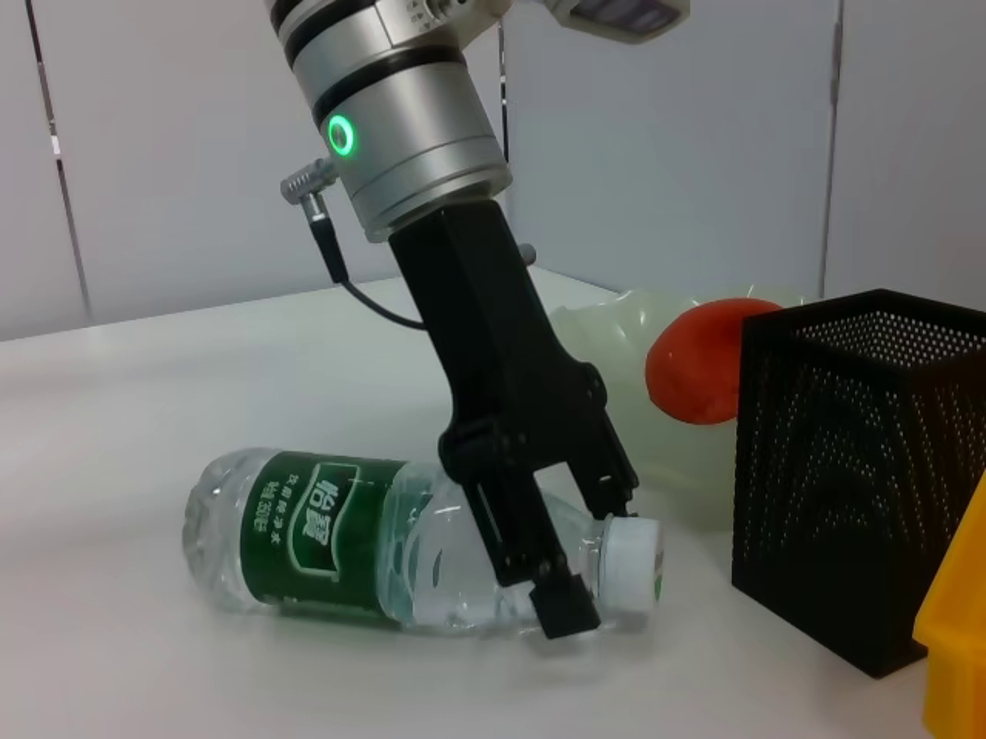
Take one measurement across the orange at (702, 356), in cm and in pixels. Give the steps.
Actual span ≈ 7.1 cm
Opposite edges: (677, 419), (726, 300)
Span in the image = √((726 - 677)² + (419 - 300)²) = 129 px
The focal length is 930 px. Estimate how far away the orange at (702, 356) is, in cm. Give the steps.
Depth = focal length · actual span / span in the image = 930 · 7.1 / 129 = 51.2 cm
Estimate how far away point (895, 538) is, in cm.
29.7
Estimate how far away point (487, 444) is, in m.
0.285
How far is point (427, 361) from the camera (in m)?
0.666
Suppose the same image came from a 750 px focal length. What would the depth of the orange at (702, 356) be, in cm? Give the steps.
Depth = focal length · actual span / span in the image = 750 · 7.1 / 129 = 41.3 cm
